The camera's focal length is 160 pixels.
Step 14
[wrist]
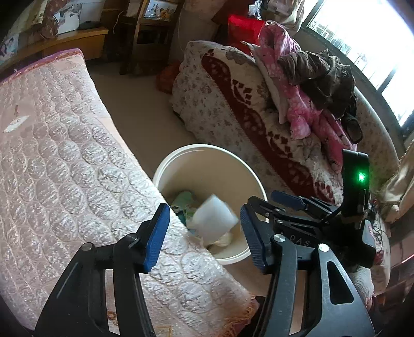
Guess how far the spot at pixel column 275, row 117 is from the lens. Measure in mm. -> 541 millimeters
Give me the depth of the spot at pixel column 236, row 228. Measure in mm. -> 412 millimeters
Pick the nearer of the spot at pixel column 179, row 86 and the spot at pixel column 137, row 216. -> the spot at pixel column 137, row 216
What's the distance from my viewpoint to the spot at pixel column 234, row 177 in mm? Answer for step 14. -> 420 millimeters
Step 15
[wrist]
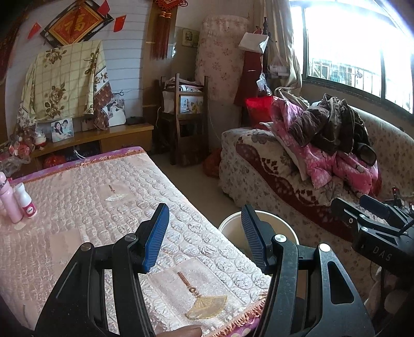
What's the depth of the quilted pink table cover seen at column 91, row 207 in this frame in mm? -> 359 millimeters
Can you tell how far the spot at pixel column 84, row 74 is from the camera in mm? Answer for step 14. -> 250 millimeters
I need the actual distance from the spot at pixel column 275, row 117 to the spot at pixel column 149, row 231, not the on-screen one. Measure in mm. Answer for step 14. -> 596 millimeters
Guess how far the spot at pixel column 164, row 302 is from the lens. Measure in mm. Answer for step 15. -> 184 millimeters
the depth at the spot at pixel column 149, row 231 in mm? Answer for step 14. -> 82 millimeters
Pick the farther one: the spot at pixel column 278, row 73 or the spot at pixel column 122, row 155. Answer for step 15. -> the spot at pixel column 278, row 73
